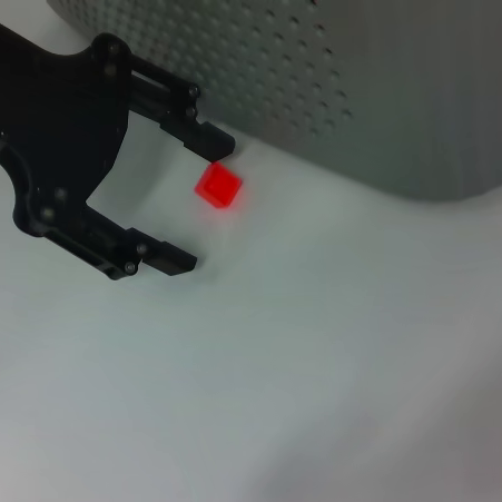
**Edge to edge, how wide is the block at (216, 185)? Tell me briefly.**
Probably around 19 mm.

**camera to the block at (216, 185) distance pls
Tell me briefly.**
It's about 316 mm away.

